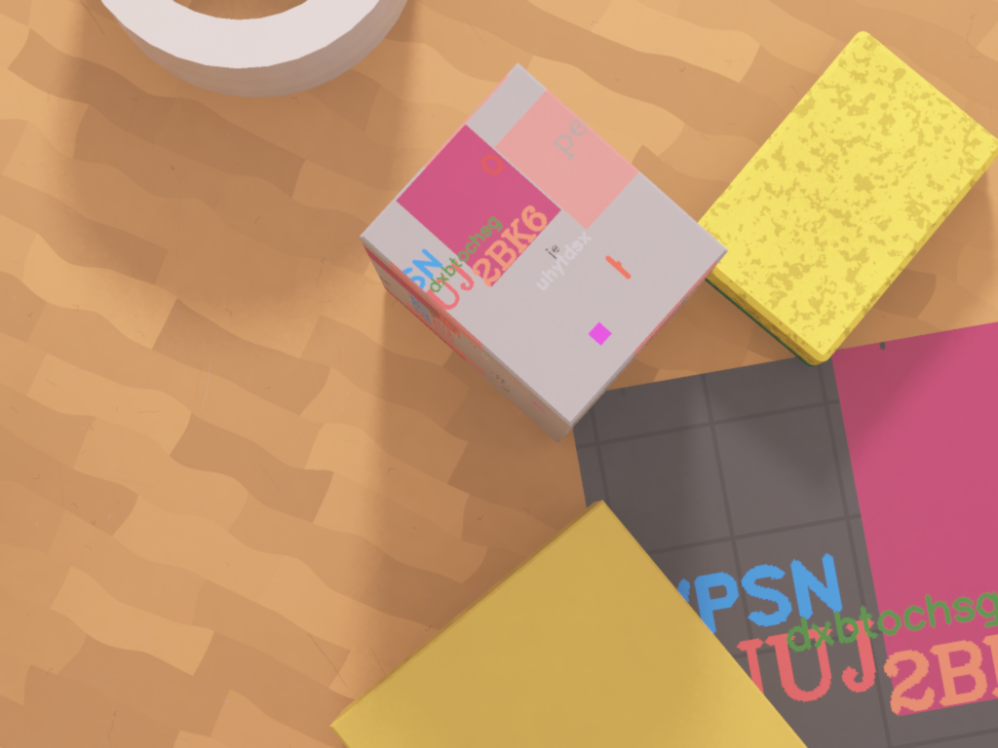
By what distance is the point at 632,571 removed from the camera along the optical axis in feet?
2.16

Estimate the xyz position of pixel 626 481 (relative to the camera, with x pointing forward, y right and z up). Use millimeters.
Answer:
(724, 40, -34)

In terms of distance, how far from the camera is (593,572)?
659 mm

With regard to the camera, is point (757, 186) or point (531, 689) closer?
point (531, 689)

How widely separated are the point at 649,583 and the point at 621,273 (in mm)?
108

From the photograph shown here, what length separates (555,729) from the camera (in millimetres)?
656

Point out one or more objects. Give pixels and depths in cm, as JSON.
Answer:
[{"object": "box", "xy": [538, 252], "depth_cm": 59.6}]

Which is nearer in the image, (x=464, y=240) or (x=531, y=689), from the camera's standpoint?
(x=464, y=240)

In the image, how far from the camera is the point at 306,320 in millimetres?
728

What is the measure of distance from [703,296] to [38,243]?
0.696 feet

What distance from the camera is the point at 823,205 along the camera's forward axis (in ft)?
2.31

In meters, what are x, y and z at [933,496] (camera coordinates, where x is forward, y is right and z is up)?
(0.724, 0.137, -0.039)

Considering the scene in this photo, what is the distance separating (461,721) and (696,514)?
0.372 ft

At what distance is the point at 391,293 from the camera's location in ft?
2.38

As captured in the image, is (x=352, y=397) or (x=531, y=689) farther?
(x=352, y=397)

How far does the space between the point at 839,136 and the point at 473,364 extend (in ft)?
0.44

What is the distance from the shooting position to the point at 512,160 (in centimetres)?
59.7

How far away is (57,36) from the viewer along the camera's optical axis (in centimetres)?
73.4
